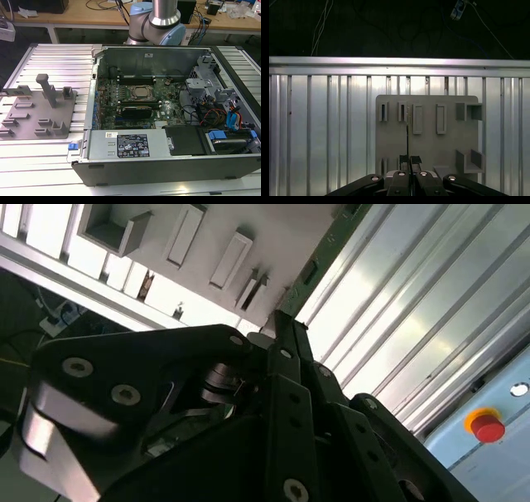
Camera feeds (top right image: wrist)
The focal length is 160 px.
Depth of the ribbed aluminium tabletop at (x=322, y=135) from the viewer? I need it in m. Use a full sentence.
The distance from the camera to the ribbed aluminium tabletop at (x=322, y=135) is 0.323 meters.
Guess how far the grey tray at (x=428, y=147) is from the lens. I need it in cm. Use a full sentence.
The depth of the grey tray at (x=428, y=147) is 32.2 centimeters.
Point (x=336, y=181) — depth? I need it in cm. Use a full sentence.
The distance between the lens and point (x=336, y=181) is 32.3 centimeters.
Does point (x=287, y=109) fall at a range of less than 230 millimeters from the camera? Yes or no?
No.
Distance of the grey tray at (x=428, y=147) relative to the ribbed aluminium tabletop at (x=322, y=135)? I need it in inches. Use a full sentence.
The distance from the ribbed aluminium tabletop at (x=322, y=135) to the grey tray at (x=428, y=147) is 8.4 inches.
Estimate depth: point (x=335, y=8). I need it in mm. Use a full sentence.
The camera is separated from point (x=335, y=8) by 1159 millimeters.
